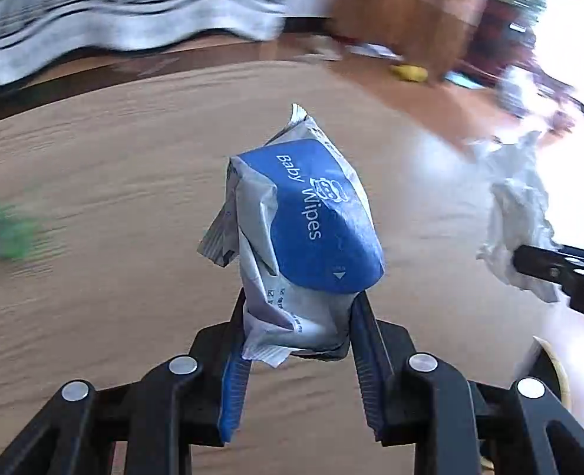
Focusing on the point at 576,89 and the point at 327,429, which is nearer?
the point at 327,429

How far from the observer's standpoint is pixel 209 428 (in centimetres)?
6.7

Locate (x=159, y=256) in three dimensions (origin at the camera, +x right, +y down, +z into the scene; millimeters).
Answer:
(-99, 15, 259)

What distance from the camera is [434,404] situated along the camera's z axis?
6.4 cm

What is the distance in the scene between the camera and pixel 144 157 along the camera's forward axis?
33.1 cm

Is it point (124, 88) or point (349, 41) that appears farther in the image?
point (349, 41)

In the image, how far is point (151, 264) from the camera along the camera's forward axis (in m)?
0.253

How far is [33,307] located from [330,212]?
232 millimetres

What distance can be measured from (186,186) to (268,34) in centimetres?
97.4

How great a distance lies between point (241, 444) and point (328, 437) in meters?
0.051

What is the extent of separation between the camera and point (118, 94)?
15.87 inches

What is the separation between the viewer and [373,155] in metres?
0.392

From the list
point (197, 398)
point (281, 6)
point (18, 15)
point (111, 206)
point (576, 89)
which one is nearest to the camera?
point (197, 398)

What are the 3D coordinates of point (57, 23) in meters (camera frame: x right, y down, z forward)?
(-0.606, -0.527, 0.658)

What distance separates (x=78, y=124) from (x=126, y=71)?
1.132 meters

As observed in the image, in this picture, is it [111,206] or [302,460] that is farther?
[111,206]

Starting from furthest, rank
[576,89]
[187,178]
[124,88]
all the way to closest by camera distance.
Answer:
[576,89] > [124,88] > [187,178]

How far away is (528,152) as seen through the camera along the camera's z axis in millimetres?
186

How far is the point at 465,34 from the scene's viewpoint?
1593 millimetres

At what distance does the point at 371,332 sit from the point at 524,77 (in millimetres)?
2448

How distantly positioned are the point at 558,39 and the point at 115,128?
322.4 cm

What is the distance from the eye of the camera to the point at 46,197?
0.899ft

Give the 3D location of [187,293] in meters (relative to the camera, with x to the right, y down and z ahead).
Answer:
(-0.073, 0.040, 0.244)
